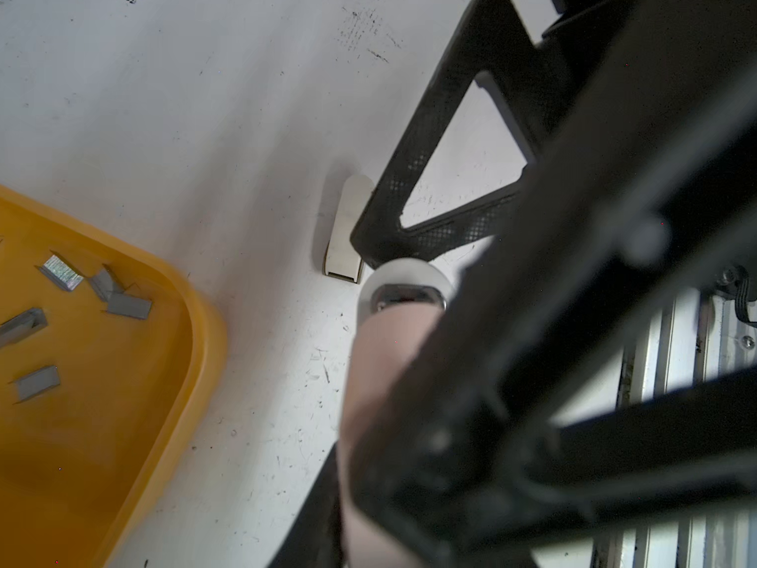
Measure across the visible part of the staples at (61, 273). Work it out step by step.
True span ≈ 2.6 cm
Edges: (46, 261), (76, 286)
Span in the image = √((76 - 46)² + (286 - 261)²) = 39 px
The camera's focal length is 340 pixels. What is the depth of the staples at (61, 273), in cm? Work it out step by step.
Distance from the camera = focal length · true span / span in the image = 340 · 2.6 / 39 = 22.7 cm
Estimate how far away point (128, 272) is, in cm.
22.8
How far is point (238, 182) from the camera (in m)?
0.255
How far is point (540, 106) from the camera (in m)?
0.102
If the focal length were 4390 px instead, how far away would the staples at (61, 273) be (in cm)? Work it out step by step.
Distance from the camera = focal length · true span / span in the image = 4390 · 2.6 / 39 = 292.7 cm
